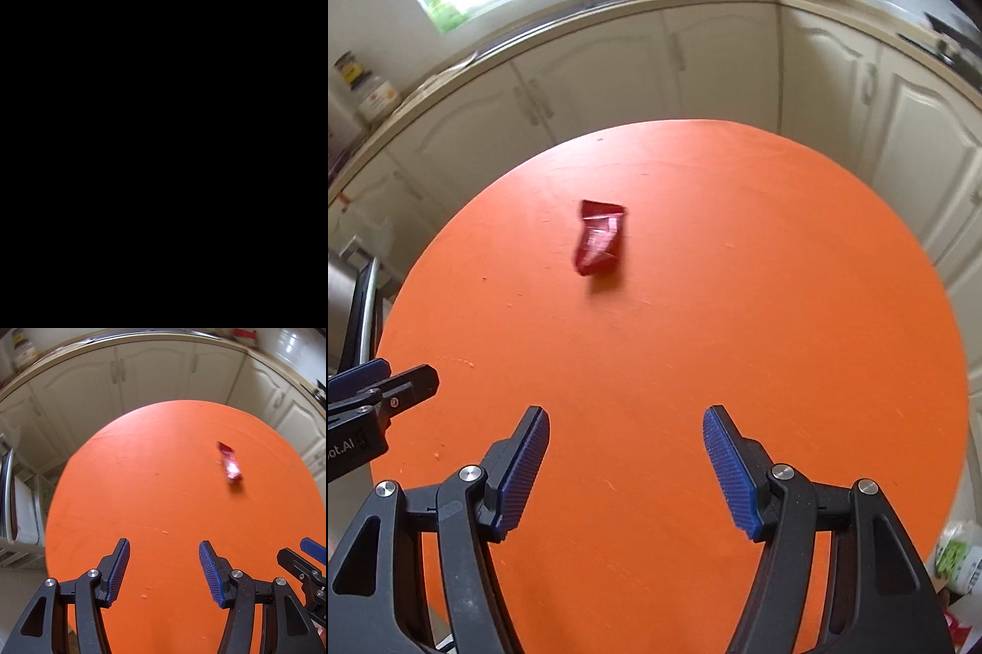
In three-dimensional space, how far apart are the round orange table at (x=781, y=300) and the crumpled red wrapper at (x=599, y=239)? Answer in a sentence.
It's about 13 cm.
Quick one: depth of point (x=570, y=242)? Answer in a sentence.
I'd estimate 24 cm.
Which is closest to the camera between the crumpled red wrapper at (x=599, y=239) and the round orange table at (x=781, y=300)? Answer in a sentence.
The round orange table is in front.
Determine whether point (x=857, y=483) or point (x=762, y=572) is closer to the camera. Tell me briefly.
Point (x=762, y=572), by the look of it.
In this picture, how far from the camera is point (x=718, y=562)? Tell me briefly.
Somewhere near 13 cm.
